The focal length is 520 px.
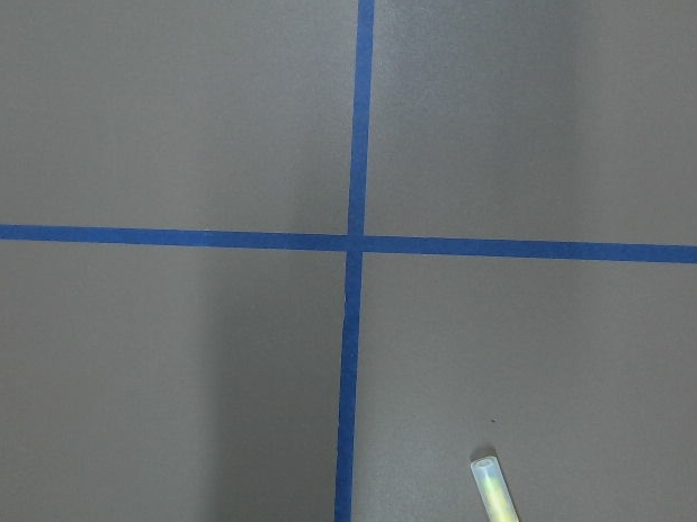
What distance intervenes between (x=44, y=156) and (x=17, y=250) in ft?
0.21

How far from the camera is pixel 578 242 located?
0.30 meters

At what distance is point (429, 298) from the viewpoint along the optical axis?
12.23 inches

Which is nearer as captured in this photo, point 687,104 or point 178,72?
point 687,104

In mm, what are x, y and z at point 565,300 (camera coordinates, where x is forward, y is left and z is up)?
(302, -126, -23)

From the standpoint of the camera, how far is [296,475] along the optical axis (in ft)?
1.04

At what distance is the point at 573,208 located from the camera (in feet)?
0.99

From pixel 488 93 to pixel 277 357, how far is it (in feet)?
0.67

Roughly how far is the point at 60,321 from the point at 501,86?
0.32 metres

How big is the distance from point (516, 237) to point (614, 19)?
0.461 ft

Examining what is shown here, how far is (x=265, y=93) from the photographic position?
0.33 metres

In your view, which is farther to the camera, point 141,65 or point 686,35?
point 141,65

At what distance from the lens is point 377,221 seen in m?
0.32

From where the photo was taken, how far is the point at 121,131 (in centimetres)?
33.7

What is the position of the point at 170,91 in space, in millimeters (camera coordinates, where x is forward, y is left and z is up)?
(334, 114, 109)

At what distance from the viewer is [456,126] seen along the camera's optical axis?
1.023 feet

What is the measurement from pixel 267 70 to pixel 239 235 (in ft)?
0.35

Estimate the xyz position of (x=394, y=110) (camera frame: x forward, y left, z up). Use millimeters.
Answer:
(316, -28, 92)

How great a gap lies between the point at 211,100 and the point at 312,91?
0.215ft

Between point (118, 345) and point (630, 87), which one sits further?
point (118, 345)

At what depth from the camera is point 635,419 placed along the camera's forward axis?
0.29 m
